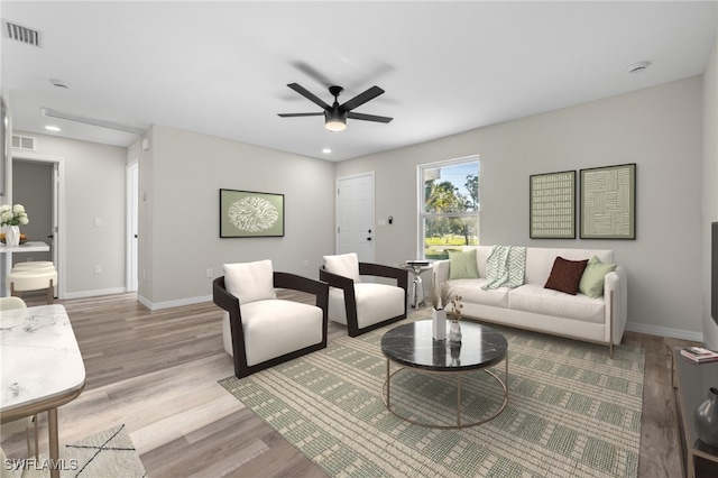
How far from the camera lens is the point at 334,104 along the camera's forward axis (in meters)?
3.12

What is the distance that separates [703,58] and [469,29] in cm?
214

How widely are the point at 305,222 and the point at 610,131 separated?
471 cm

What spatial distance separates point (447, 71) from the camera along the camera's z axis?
2.97 m

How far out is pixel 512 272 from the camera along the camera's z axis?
3725mm

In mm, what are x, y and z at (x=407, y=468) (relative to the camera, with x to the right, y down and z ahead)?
(227, 1066, 1527)

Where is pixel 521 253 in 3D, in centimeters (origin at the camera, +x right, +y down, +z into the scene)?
(186, 16, 377)

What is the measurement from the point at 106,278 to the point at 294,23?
5.36m

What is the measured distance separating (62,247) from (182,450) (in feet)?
16.4

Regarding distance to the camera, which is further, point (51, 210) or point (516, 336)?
point (51, 210)

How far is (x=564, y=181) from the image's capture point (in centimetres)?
383

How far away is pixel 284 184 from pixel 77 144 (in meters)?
3.20

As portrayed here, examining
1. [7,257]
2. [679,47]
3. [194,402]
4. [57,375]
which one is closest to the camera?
[57,375]

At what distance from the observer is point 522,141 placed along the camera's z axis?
4168 millimetres

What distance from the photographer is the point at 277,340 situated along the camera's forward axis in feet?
8.60

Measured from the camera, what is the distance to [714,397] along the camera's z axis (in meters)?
1.17

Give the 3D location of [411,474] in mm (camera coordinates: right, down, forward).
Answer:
(237, 1067, 1492)

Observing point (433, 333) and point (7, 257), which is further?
point (7, 257)

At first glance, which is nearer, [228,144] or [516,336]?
[516,336]

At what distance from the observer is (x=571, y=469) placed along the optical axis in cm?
151

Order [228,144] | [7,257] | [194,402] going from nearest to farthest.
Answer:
[194,402] < [7,257] < [228,144]

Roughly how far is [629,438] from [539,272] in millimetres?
2143

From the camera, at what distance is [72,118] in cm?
408
